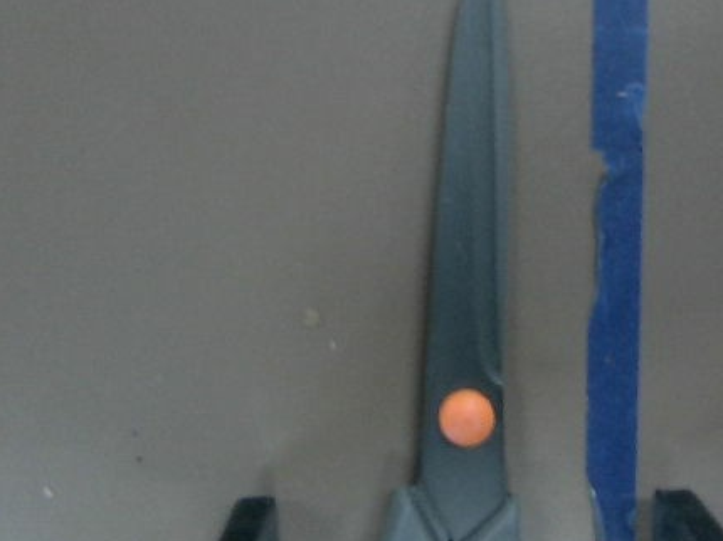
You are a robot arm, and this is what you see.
Depth of pixel (639, 388) from the viewer? Give it in metres. Format: JSON
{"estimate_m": 0.148}

Depth of pixel (407, 113) from the viewer? Give it in metres. Format: JSON
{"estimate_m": 0.142}

Depth of pixel (226, 177) from the viewer? Give it in metres. Format: JSON
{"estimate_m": 0.144}

